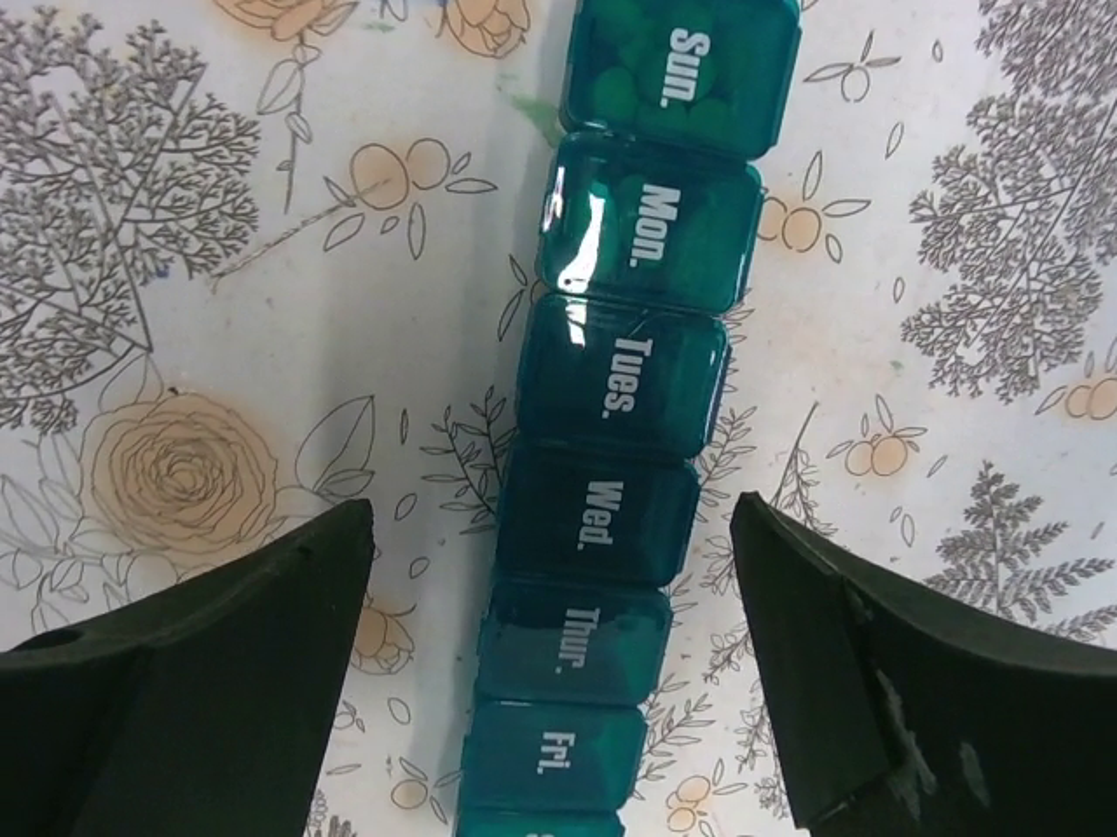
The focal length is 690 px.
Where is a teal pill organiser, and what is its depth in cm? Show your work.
Location: (650, 225)
Opposite edges: (545, 206), (752, 247)
Apparent size = √((752 - 545)² + (247 - 206)²) = 211 px
Actual size ≈ 3.9 cm
Depth = focal length × actual size / apparent size = 690 × 3.9 / 211 = 12.8 cm
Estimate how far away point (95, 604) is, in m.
0.152
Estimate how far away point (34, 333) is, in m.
0.136
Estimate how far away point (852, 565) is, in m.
0.103
